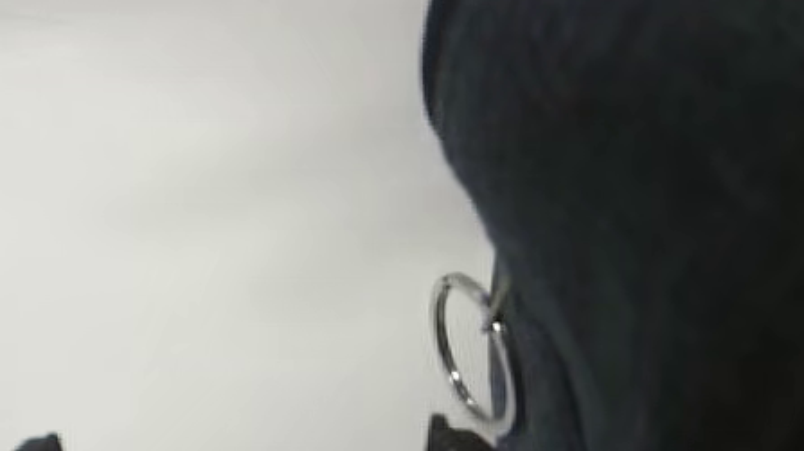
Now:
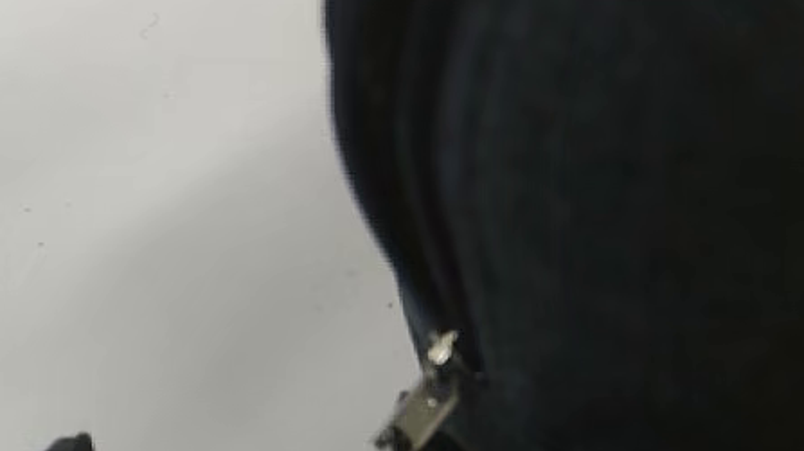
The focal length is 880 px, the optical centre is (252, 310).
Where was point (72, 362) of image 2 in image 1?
[340, 77]
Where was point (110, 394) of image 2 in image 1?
[365, 105]
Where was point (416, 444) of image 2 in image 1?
on the gripper
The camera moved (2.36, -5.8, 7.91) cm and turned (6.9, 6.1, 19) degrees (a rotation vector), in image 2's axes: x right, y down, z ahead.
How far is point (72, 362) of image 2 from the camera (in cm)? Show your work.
In image 1: (340, 77)
Lens distortion: small
Corrected for the turn = (340, 77) rotated by (-6.9, -6.1, -19) degrees = (185, 186)
Shift in y = 186 - 362 = -176 px
Pixels from centre = 186 - 310 = -124 px
Depth = (focal length * move down - pixels from centre * move ahead) / shift = (880 * (-5.8) - (-124) * 7.91) / (-176) = (-5104 - (-980.84)) / (-176) = -4123.16 / (-176) = 23.4 cm
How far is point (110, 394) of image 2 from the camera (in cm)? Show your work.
In image 1: (365, 105)
Lens distortion: small
Corrected for the turn = (365, 105) rotated by (-6.9, -6.1, -19) degrees = (217, 203)
Shift in y = 203 - 394 = -191 px
Pixels from centre = 203 - 310 = -107 px
Depth = (focal length * move down - pixels from centre * move ahead) / shift = (880 * (-5.8) - (-107) * 7.91) / (-191) = (-5104 - (-846.37)) / (-191) = -4257.63 / (-191) = 22.3 cm
